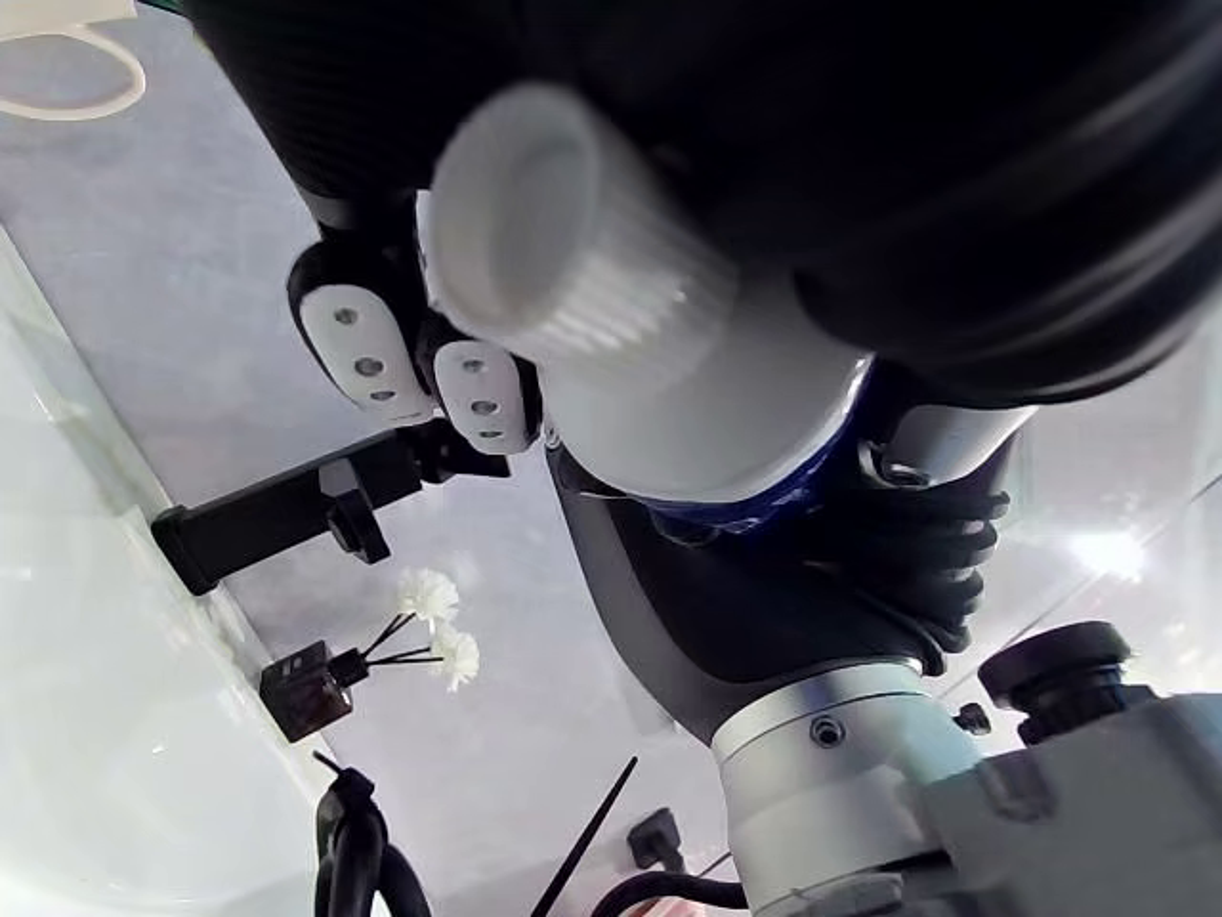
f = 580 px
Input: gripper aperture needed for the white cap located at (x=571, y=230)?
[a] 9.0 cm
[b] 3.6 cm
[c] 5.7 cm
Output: b
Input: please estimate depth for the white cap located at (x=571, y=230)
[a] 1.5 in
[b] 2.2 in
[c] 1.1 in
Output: b
